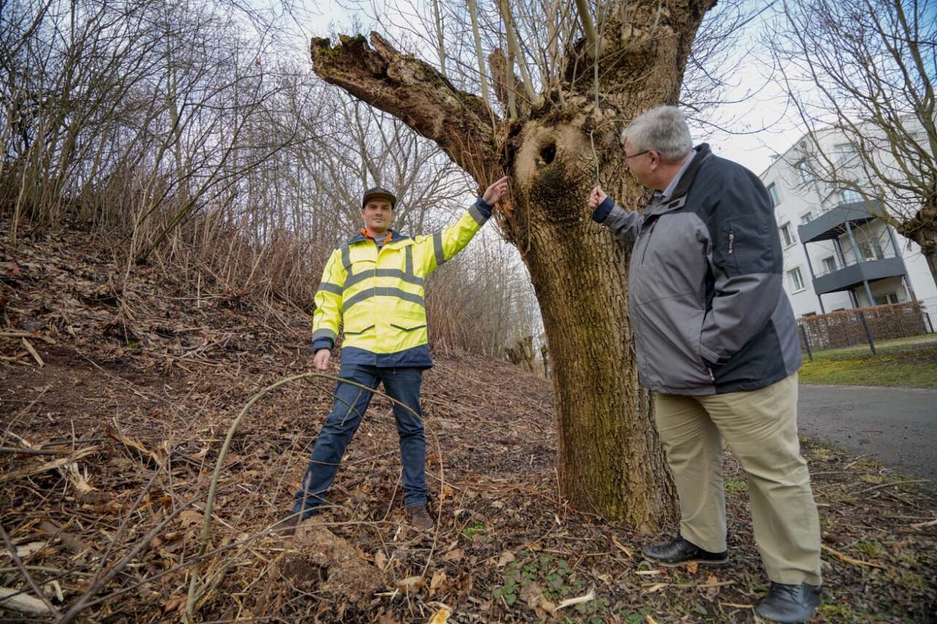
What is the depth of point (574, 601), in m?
1.946
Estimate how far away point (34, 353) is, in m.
4.012
